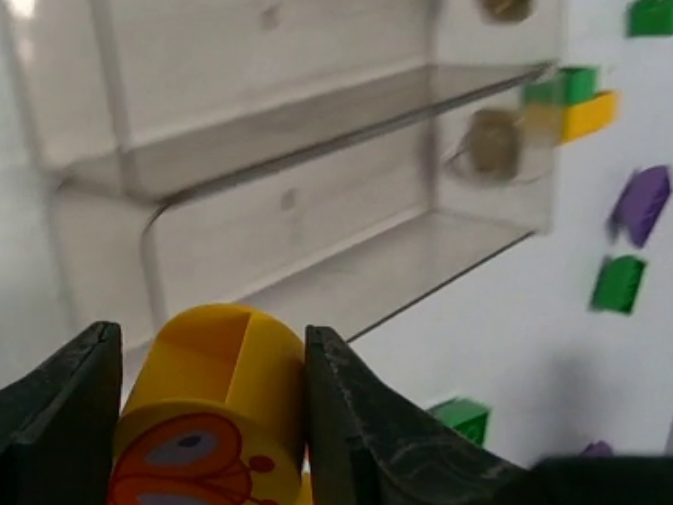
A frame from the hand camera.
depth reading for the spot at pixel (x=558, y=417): 60.8 cm.
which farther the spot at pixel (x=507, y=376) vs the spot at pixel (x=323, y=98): The spot at pixel (x=507, y=376).
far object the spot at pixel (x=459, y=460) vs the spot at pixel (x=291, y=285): The spot at pixel (x=291, y=285).
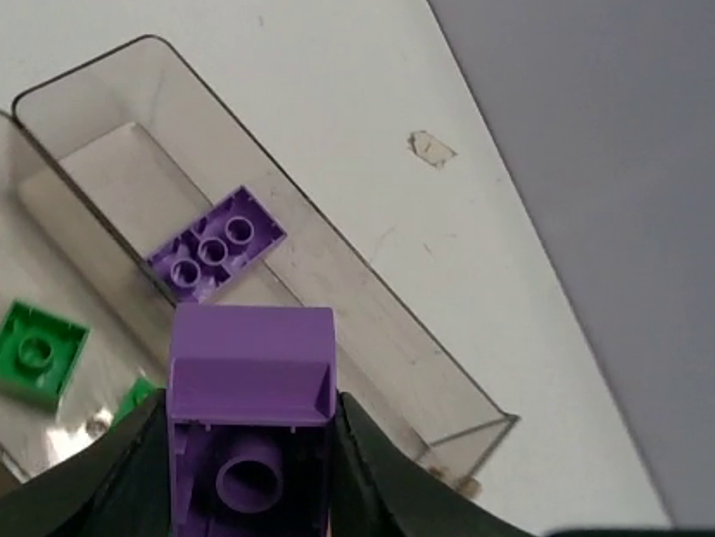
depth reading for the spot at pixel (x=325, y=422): 12.2 cm.
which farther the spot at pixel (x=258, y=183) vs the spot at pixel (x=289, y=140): The spot at pixel (x=289, y=140).
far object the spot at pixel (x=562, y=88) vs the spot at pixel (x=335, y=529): The spot at pixel (x=562, y=88).
